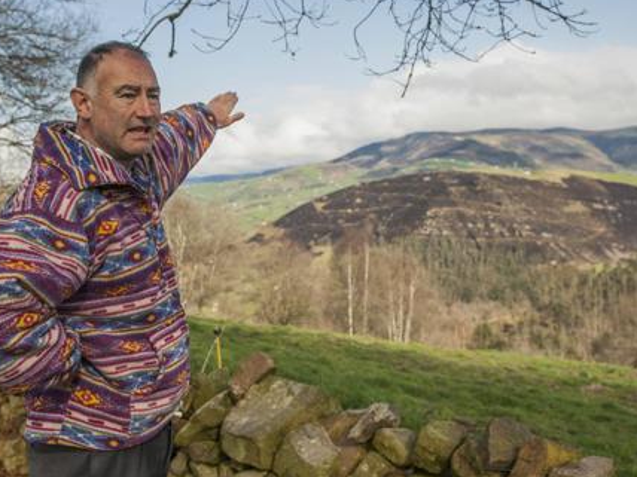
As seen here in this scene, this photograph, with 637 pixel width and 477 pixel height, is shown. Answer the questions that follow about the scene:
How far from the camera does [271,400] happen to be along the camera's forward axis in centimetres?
420

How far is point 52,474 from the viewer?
191 centimetres

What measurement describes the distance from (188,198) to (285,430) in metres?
41.7

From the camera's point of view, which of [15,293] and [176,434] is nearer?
[15,293]

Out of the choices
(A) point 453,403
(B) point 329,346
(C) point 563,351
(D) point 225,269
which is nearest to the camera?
(A) point 453,403

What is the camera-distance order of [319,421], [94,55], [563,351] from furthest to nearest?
[563,351] > [319,421] > [94,55]

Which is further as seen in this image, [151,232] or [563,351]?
[563,351]

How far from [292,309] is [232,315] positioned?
1024 cm

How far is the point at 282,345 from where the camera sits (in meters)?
15.9

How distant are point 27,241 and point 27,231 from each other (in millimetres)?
29

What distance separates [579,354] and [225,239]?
155 ft

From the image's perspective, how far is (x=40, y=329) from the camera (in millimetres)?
1607

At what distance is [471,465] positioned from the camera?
3.31 meters

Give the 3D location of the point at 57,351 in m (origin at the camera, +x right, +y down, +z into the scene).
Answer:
(-0.71, 0.31, 1.67)

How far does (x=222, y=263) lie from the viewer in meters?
43.1

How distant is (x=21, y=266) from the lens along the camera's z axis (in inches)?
60.4

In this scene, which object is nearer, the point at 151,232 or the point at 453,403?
the point at 151,232

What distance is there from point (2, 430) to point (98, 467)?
400 centimetres

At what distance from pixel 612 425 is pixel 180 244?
98.4 feet

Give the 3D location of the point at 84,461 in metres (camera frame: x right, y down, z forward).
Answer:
(-0.73, 0.69, 1.89)

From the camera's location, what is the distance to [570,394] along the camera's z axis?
1449 cm

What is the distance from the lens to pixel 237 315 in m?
45.4

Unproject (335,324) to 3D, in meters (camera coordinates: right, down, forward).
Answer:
(1.52, 7.67, 54.00)
